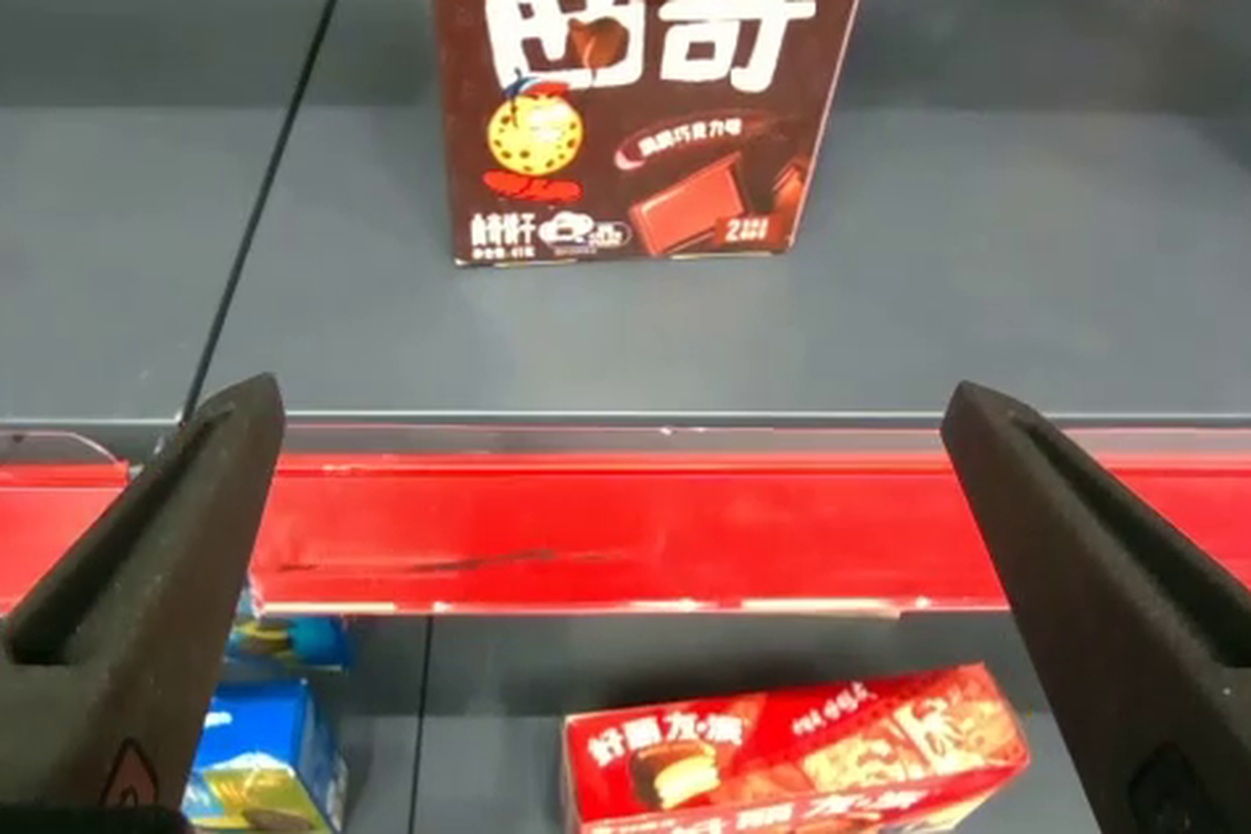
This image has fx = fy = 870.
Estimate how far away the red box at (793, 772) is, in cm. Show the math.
True span ≈ 24.6 cm
Edges: (566, 801), (1025, 743)
Apparent span = √((1025 - 566)² + (801 - 743)²) = 463 px
Distance = focal length × true span / apparent span = 870 × 24.6 / 463 = 46.2 cm
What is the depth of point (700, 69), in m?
0.193
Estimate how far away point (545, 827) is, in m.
0.543
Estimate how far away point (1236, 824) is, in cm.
6.9
